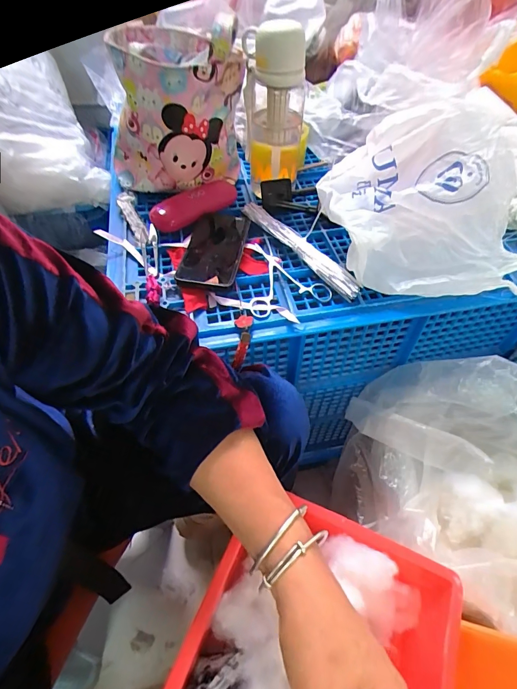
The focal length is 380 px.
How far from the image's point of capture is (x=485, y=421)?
1.676 ft

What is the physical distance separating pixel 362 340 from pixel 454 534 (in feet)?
0.976

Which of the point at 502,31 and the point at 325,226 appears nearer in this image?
the point at 502,31

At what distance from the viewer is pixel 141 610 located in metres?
0.707

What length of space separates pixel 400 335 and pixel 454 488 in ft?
0.736

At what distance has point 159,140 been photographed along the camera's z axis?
1.768ft

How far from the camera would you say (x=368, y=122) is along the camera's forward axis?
0.581 meters

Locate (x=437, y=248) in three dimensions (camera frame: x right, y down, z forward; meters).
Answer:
(0.232, -0.124, 0.485)

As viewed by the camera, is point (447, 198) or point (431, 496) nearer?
point (447, 198)

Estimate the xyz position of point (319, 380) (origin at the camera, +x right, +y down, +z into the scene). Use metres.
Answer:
(0.096, 0.056, 0.591)

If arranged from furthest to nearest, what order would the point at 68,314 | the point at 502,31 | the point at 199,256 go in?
1. the point at 199,256
2. the point at 502,31
3. the point at 68,314

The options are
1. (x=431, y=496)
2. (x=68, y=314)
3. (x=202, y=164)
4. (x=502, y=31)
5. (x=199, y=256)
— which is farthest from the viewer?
(x=199, y=256)

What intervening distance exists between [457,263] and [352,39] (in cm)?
59.2

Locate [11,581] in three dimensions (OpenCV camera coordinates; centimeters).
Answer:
(-20.0, 19.2, 30.3)

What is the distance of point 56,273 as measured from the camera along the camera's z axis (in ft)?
0.898

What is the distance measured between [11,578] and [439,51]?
787 millimetres

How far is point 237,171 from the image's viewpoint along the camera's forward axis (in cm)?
66.3

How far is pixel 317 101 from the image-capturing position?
0.688 metres

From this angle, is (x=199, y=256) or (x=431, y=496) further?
(x=199, y=256)

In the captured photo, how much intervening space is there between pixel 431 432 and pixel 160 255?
1.490 feet

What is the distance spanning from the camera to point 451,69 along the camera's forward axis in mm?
542

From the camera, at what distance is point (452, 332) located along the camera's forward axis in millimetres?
564

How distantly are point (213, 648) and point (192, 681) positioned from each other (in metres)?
0.035
